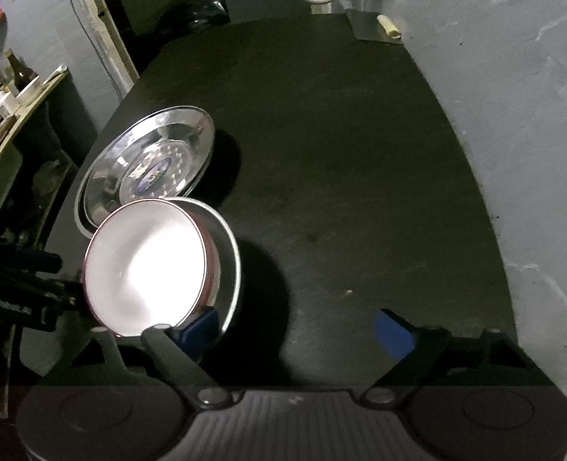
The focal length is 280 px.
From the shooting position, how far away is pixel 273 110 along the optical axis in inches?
12.20

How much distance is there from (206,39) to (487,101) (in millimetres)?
546

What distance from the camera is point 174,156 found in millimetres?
278

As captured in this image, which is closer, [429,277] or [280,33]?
[429,277]

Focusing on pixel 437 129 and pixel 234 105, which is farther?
pixel 234 105

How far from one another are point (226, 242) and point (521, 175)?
8.38 inches

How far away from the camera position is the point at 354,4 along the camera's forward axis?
606 mm

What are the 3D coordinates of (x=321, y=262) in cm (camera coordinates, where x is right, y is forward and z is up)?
(2.7, 20.6, -2.3)

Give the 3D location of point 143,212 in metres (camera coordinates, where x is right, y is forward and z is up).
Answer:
(-0.087, 0.164, 0.012)

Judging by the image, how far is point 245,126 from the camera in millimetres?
302

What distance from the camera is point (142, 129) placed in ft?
0.957

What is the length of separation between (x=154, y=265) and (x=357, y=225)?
0.149 m

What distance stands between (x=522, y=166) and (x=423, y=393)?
0.197 meters

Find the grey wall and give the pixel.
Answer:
(525,90)

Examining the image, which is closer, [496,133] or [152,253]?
[152,253]

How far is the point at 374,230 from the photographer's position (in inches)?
8.37

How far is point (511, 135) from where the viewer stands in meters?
0.161

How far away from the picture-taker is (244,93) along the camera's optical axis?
341 millimetres
